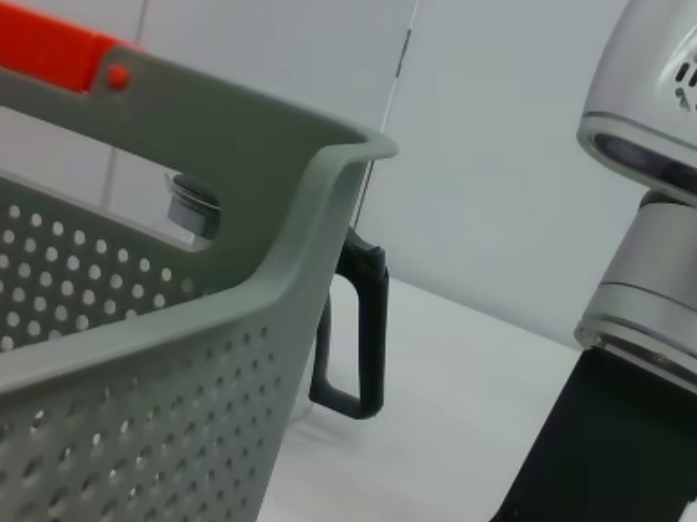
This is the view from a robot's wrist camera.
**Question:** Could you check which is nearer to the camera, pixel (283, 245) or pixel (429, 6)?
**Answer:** pixel (283, 245)

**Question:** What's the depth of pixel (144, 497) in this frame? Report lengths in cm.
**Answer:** 26.8cm

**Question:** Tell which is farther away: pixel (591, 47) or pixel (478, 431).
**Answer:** pixel (591, 47)

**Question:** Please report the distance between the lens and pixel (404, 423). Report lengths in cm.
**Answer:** 64.1cm

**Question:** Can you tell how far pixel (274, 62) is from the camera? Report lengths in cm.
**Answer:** 73.6cm

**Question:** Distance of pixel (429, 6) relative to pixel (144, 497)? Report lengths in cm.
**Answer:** 69.8cm

